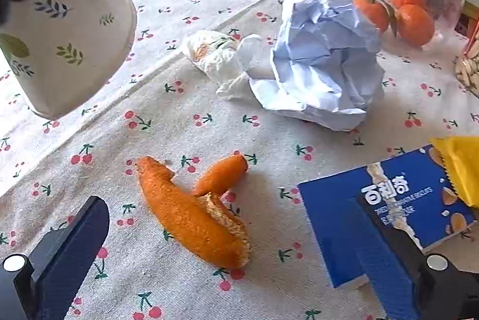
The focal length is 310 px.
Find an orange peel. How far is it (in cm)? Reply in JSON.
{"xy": [204, 226], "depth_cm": 13.2}
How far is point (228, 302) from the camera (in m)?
0.124
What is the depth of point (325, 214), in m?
0.135
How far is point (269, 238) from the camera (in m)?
0.146
